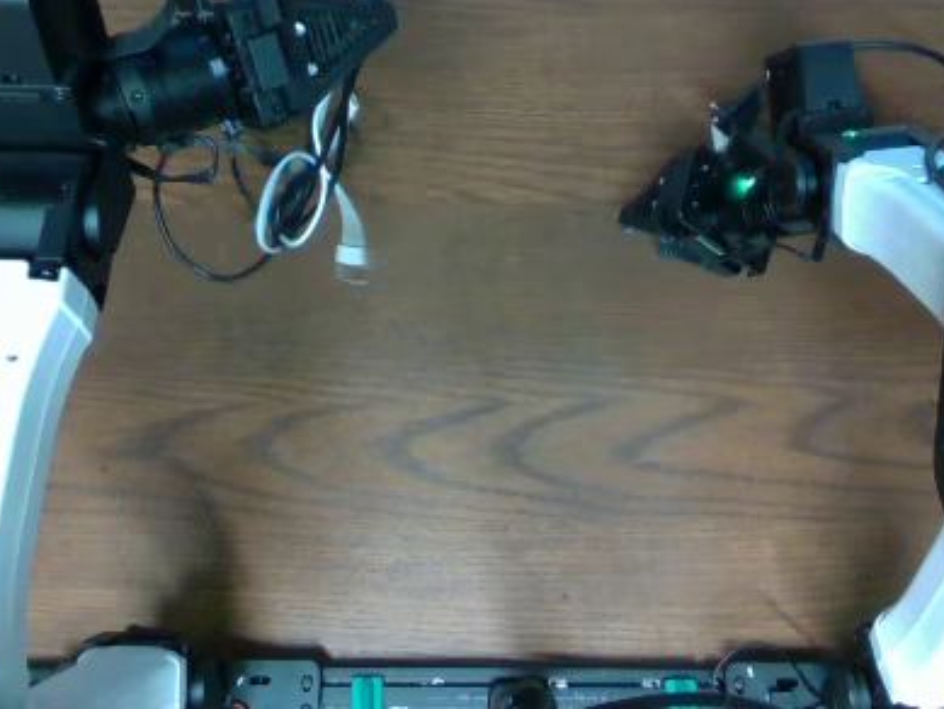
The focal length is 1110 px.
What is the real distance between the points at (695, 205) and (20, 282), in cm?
52.2
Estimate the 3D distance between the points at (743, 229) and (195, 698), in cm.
49.8
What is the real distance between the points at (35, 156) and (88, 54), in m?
0.055
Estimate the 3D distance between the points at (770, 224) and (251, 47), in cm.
43.0
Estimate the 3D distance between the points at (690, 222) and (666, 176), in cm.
6.6
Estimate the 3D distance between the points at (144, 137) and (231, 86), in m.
0.050
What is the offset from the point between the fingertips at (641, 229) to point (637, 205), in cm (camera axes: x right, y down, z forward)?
-0.9, -1.9, -2.5
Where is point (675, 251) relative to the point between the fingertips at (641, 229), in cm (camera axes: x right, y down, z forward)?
2.5, 1.9, -1.5
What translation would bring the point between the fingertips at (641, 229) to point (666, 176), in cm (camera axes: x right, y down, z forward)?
0.9, -4.0, -5.5
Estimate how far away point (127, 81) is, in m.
0.537
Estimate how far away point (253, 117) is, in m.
0.556
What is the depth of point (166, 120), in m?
0.551
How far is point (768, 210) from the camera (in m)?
0.791
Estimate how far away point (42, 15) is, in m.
0.474
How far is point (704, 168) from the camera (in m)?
0.837
